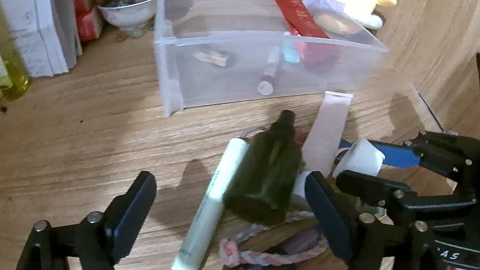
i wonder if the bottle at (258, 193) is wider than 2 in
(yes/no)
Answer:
no
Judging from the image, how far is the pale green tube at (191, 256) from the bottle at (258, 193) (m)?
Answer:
0.056 m
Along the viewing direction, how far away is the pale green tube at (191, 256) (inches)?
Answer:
4.1 in
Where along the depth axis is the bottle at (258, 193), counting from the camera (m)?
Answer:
0.107 m
